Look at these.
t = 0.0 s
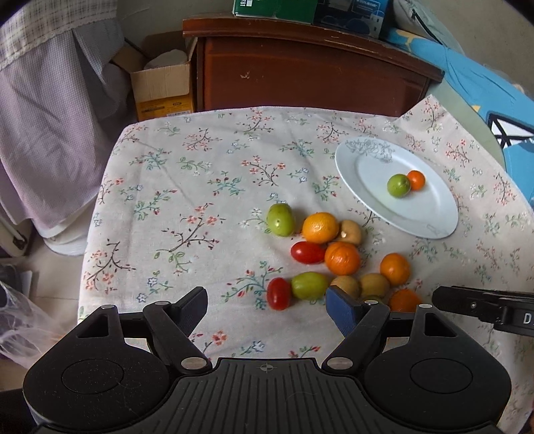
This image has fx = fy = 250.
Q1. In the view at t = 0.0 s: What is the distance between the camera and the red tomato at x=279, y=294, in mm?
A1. 187

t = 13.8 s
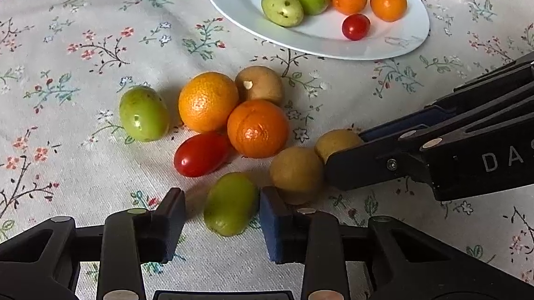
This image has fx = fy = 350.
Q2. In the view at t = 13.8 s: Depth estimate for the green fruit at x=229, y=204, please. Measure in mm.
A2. 151

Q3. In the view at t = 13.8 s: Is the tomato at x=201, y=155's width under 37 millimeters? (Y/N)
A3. Y

